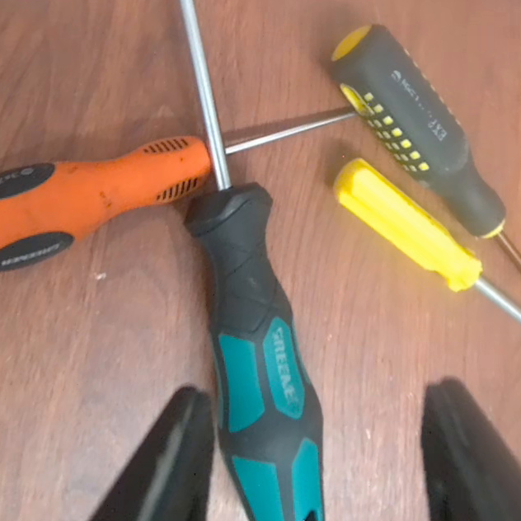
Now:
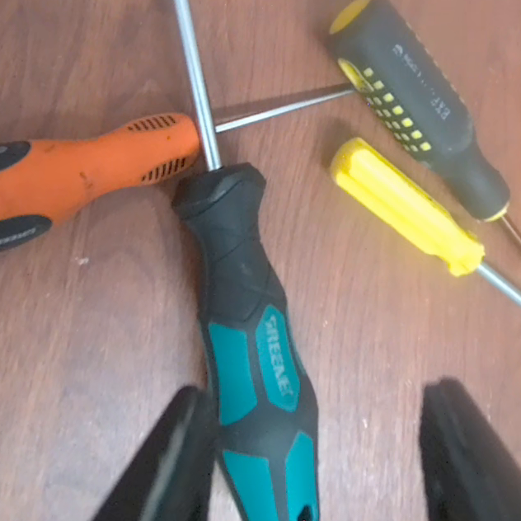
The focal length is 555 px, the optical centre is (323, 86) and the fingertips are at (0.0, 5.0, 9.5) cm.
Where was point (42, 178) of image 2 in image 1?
[65, 197]
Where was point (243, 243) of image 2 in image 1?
[251, 259]
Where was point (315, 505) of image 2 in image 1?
[320, 512]
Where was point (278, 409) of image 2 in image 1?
[284, 416]
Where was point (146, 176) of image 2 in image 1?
[160, 195]
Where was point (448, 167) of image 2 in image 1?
[445, 186]
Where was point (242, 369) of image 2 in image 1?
[250, 378]
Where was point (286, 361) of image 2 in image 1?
[292, 371]
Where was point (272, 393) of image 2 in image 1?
[279, 401]
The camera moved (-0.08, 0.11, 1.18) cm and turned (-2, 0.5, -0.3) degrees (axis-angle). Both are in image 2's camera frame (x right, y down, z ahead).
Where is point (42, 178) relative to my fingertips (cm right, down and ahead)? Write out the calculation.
In image 1: (65, 197)
Lens distortion: small
Corrected for the turn = (65, 197) rotated by (2, -0.5, 0.3) degrees = (60, 176)
Shift in x = 60 - 42 = 18 px
Pixels from centre = 60 - 323 = -263 px
Depth = (focal length * move right - pixels from centre * move ahead) / shift = (555 * (-0.08) - (-263) * 1.18) / 18 = (-44.4 - (-310.34)) / 18 = 265.94 / 18 = 14.8 cm
Right of the camera: about -7.5 cm
Down from the camera: about 2.3 cm
Offset = (right, down, depth) - fingertips = (-7.5, 2.3, 14.8) - (0.0, 5.0, 9.5) = (-7.5, -2.7, 5.3) cm
Would closing now pinch that exact spot? no
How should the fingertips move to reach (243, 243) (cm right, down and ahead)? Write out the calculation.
In image 1: (251, 259)
Lens distortion: small
Corrected for the turn = (251, 259) rotated by (2, -0.5, 0.3) degrees = (246, 238)
Shift in y = 238 - 243 = -5 px, too small to triangulate
Depth by eye: about 16.5 cm
Right of the camera: about -2.4 cm
Down from the camera: about 4.3 cm
Offset = (right, down, depth) - fingertips = (-2.4, 4.3, 16.5) - (0.0, 5.0, 9.5) = (-2.4, -0.7, 7.0) cm
Would closing now pinch that exact spot? no
